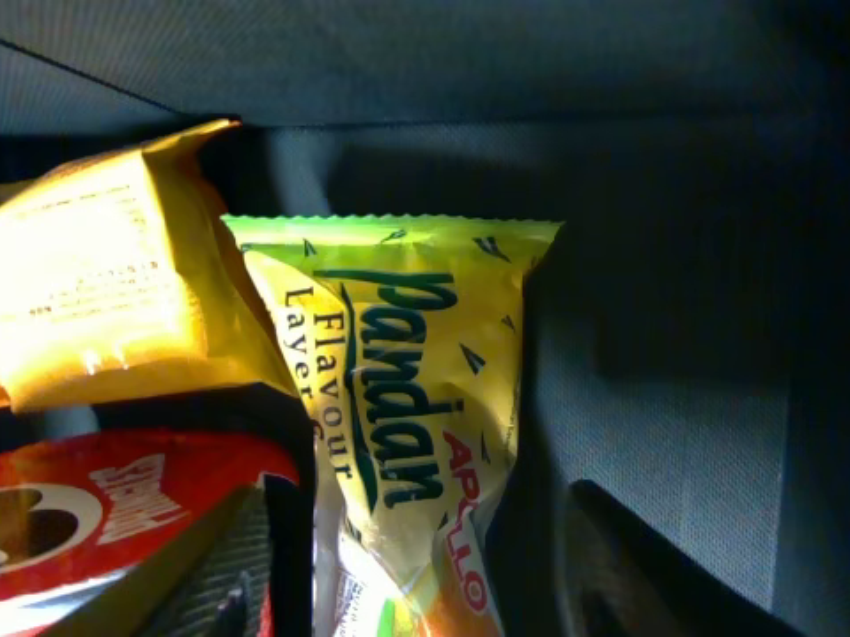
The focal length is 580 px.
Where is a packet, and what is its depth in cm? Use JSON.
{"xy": [80, 259], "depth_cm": 10.1}
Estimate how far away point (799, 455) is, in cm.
11.3
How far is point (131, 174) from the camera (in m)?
0.097
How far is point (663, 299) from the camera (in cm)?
11.2
